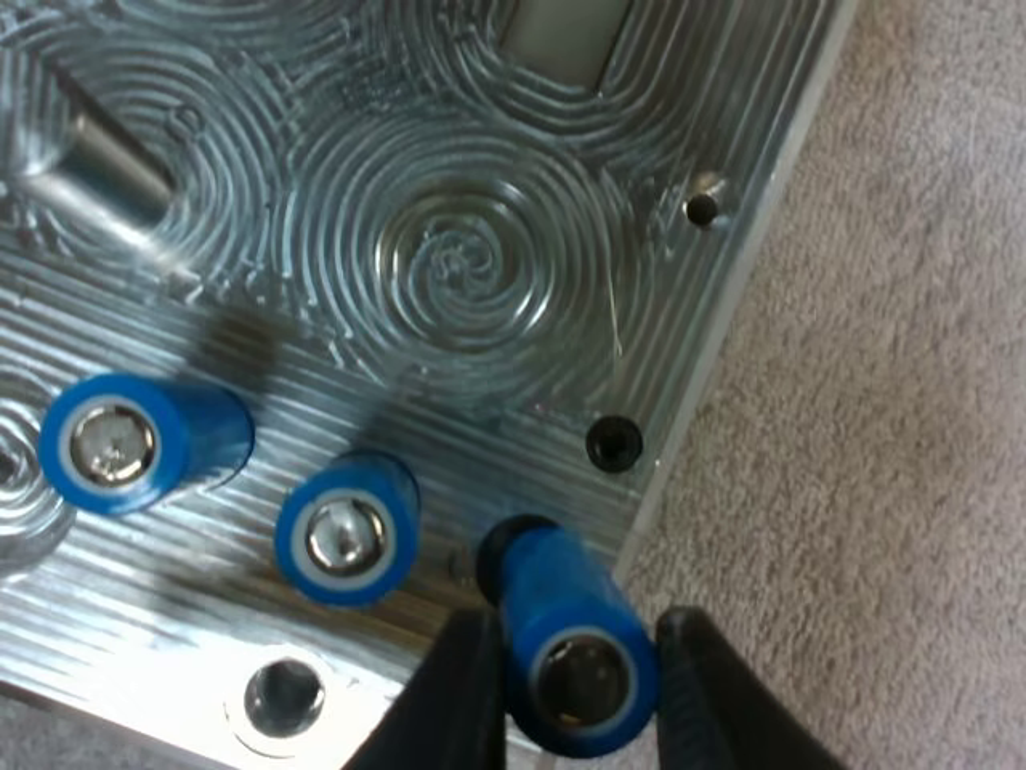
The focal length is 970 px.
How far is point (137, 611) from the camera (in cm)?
16.5
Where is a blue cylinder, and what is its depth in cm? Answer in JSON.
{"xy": [125, 440], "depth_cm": 12.3}
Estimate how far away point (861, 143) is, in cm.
23.6
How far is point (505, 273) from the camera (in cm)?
17.4
